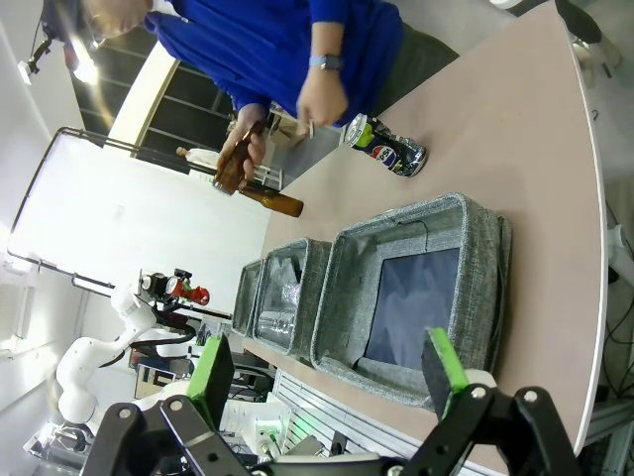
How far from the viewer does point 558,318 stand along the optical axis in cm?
28.3

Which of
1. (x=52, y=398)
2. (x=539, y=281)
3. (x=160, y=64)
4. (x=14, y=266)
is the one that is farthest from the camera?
(x=160, y=64)

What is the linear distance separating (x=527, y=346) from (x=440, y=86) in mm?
456

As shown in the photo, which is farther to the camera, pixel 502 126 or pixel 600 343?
pixel 502 126

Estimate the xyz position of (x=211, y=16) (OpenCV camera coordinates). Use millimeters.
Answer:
(-229, -493, 644)

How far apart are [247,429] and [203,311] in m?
1.167

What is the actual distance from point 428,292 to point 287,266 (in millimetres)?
475

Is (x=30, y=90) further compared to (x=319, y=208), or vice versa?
(x=30, y=90)

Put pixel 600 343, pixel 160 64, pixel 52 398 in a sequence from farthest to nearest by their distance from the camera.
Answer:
pixel 160 64
pixel 52 398
pixel 600 343

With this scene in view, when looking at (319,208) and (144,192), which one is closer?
(319,208)

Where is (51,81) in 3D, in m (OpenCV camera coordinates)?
(-2.480, -1.519, 2.436)

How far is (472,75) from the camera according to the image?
48.7cm

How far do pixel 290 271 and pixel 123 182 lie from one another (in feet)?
5.735

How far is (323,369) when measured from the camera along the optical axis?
0.503 m

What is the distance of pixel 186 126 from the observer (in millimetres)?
4715

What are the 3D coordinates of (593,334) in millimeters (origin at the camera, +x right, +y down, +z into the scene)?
(243, 78, 243)

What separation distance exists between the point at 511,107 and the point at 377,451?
66.5 centimetres

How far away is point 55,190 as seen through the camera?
71.19 inches

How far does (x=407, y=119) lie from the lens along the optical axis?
0.641 metres

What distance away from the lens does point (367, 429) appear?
2.322 feet

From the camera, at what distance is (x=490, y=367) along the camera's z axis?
0.324 meters

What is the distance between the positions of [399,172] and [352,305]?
0.766 feet

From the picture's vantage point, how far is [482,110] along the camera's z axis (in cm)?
45.2
